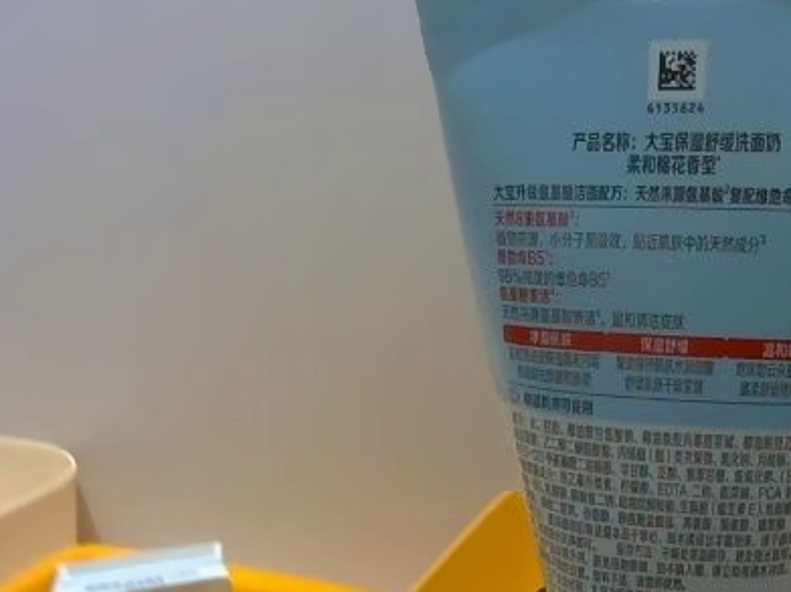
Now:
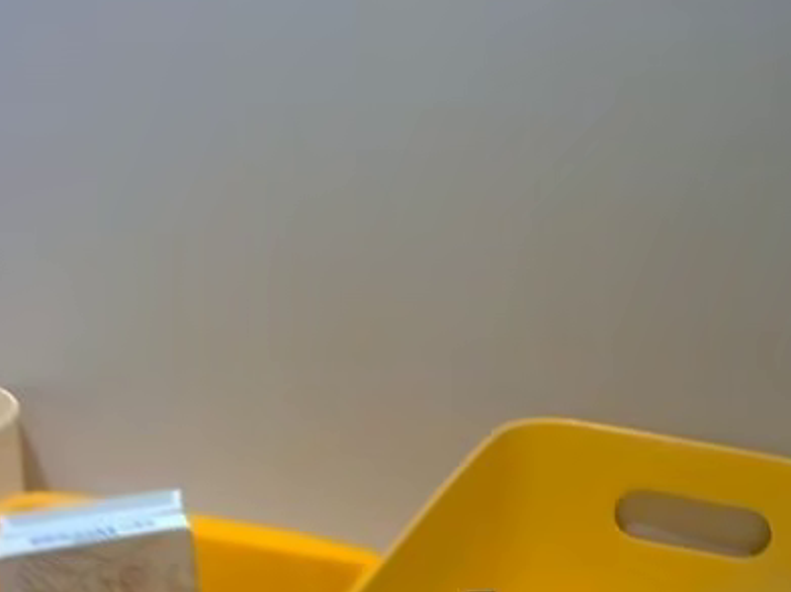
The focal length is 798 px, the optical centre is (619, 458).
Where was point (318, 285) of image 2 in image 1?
[350, 353]
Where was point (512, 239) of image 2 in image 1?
hidden
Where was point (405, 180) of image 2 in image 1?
[430, 258]
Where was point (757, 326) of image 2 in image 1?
hidden
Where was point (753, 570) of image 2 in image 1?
out of view
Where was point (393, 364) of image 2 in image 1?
[418, 425]
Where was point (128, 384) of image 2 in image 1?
[175, 444]
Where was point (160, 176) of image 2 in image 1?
[211, 256]
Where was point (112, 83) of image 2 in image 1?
[171, 176]
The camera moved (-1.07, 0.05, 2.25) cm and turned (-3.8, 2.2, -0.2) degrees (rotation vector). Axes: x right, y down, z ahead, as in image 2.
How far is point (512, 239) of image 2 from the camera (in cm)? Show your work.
Match in image 1: hidden, so can't triangulate
Depth ≈ 36.5 cm
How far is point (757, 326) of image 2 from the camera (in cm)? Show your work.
Match in image 1: hidden, so can't triangulate
Depth ≈ 36.7 cm
